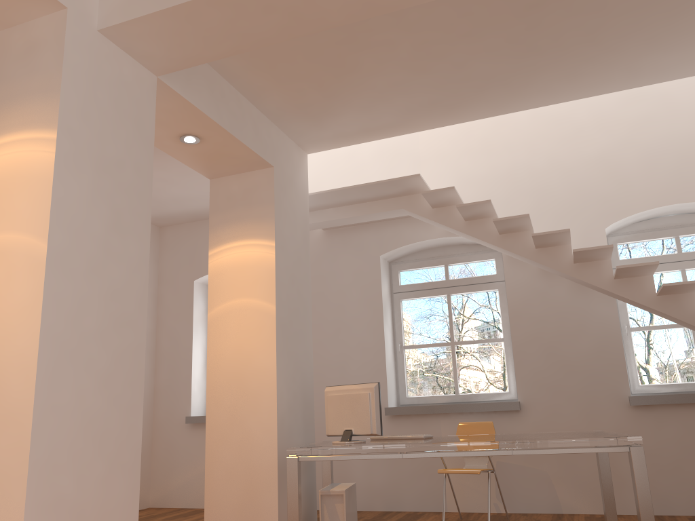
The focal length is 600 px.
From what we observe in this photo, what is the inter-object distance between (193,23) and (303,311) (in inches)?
107

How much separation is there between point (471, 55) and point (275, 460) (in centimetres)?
328

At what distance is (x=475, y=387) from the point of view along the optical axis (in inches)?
314

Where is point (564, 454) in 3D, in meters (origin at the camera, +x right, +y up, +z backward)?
(1.99, -1.79, -5.53)

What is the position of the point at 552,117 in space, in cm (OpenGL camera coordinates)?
(213, 149, -626)

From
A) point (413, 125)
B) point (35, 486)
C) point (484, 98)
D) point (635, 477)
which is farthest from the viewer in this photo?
point (413, 125)

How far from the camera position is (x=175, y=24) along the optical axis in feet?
10.5

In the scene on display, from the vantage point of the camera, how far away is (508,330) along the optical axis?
6.27 m

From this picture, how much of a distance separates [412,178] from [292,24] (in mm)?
2493

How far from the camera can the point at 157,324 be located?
7.48 meters

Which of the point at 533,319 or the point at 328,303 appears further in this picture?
the point at 328,303

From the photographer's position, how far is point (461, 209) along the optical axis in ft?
17.5

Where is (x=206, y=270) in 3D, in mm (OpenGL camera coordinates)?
(-1729, -121, -7389)

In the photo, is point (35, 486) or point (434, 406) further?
point (434, 406)

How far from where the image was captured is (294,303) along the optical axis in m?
5.09

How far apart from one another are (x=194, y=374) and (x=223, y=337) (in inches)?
101

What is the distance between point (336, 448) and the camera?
3.97 metres

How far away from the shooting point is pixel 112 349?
3024 mm

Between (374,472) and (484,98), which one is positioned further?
(374,472)

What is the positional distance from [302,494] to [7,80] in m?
3.55

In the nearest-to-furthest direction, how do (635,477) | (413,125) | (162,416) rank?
(635,477) < (413,125) < (162,416)

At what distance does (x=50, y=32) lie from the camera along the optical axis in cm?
304

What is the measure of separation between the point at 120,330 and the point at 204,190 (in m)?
3.71
